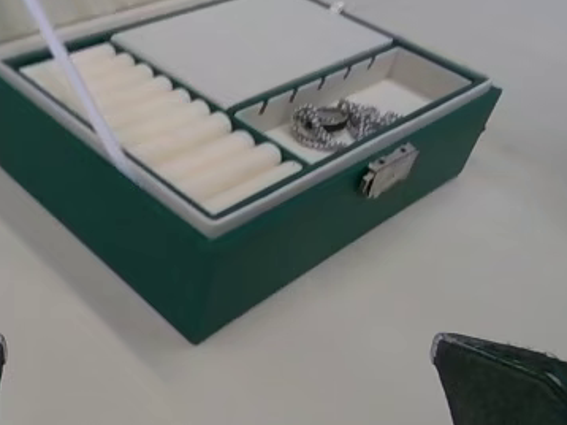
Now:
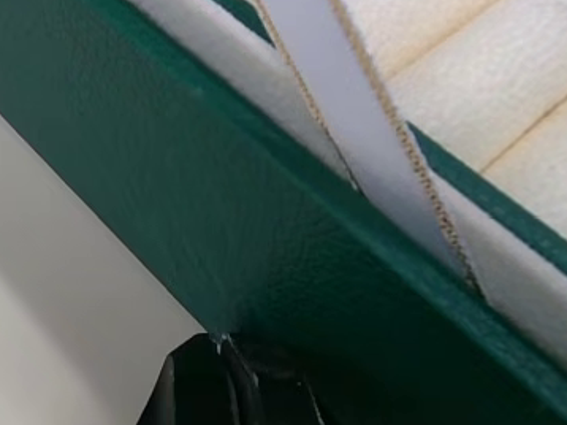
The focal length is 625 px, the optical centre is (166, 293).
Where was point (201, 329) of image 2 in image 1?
[94, 255]
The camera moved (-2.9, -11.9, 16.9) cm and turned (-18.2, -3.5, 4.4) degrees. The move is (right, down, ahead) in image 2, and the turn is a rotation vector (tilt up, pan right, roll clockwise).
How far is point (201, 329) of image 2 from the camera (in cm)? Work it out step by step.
In image 1: (94, 255)
Lens distortion: small
With the camera's turn undone = (94, 255) rotated by (18.2, 3.5, -4.4) degrees = (118, 50)
Parallax in y = 50 − 329 = -279 px
Pixels from centre = 50 − 293 = -243 px
Depth = (focal length × move down − pixels from centre × move ahead) ÷ parallax = (625 × (-11.9) − (-243) × 16.9) ÷ (-279) = (-7437.5 − (-4106.7)) ÷ (-279) = -3330.8 ÷ (-279) = 11.9 cm
